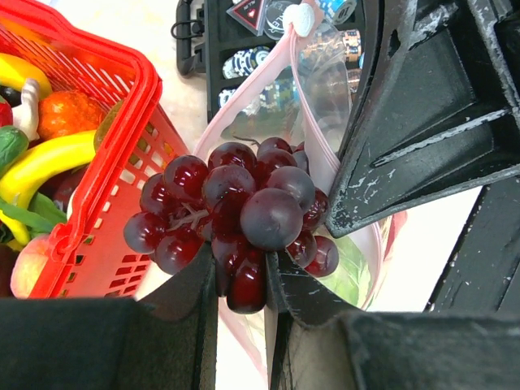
If the left and right halves of the photo were swapped, would the green cucumber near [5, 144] end up in the left half?
No.
Gripper's leading side when heading for the green cucumber, camera view: left or right?
Left.
